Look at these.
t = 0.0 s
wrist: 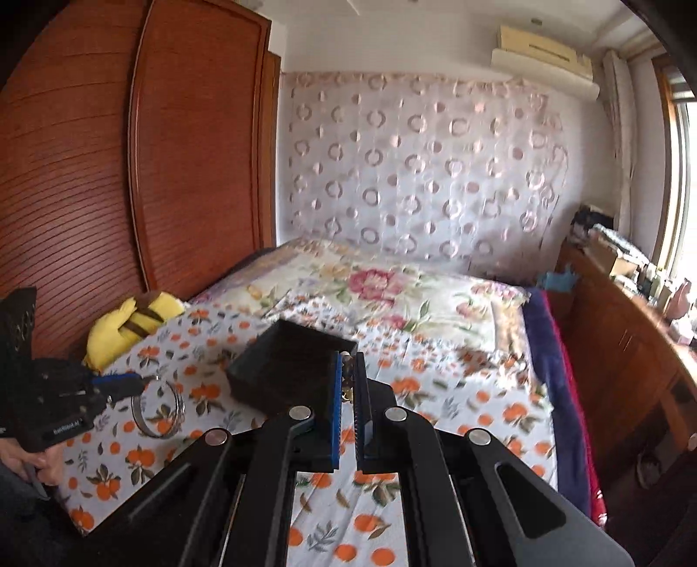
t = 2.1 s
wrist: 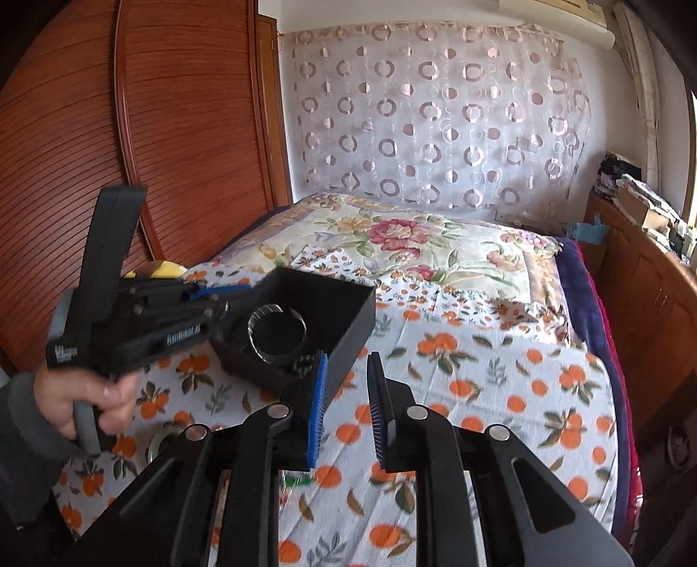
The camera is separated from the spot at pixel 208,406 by 9.0 inches.
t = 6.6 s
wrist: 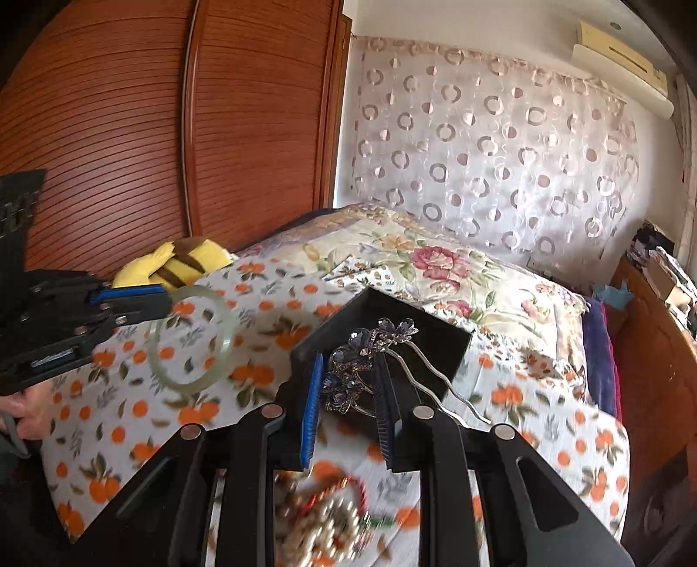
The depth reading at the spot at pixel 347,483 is 6.9 inches.
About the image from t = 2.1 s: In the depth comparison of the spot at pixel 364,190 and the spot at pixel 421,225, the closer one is the spot at pixel 421,225.
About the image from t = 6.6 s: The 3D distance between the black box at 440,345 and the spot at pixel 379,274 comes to 26.7 inches.
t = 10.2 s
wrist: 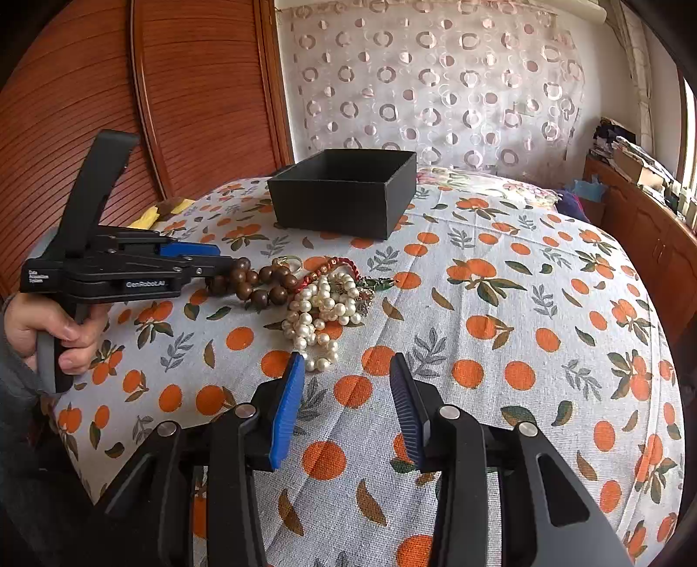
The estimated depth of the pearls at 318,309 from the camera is 6.9 inches.
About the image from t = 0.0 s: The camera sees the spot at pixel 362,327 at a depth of 34.3 inches.
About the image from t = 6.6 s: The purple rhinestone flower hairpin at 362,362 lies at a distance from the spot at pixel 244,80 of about 40.2 inches.
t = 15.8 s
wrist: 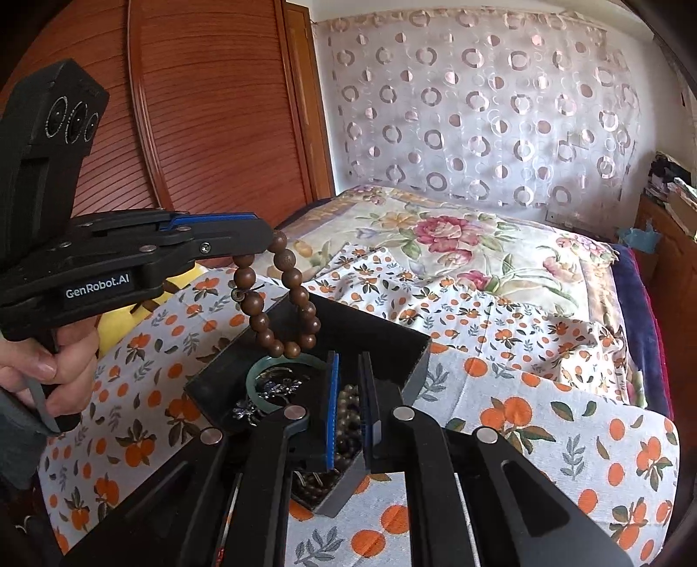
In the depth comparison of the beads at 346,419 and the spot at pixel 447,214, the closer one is the beads at 346,419.
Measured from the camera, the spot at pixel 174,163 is 26.1 inches away.
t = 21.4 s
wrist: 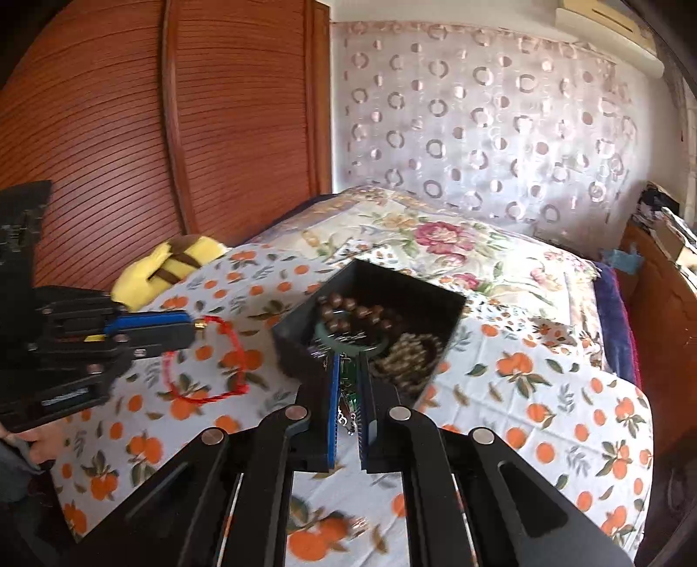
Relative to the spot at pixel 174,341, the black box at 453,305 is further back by 4.1 inches.
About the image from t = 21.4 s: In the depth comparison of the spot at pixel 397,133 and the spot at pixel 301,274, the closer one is the spot at pixel 301,274.
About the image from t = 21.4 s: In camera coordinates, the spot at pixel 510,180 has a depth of 59.7 inches.
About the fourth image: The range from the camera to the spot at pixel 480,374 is 5.4 inches.
